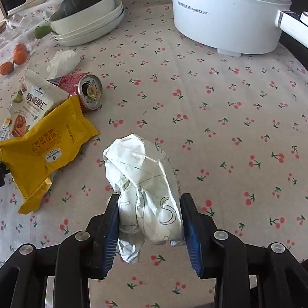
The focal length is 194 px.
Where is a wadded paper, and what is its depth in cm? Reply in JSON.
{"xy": [147, 181], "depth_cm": 9.7}
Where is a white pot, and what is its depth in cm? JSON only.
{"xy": [229, 2], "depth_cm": 19.3}
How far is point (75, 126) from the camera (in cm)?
21.4
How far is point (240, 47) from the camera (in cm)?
25.6
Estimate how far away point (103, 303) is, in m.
0.139
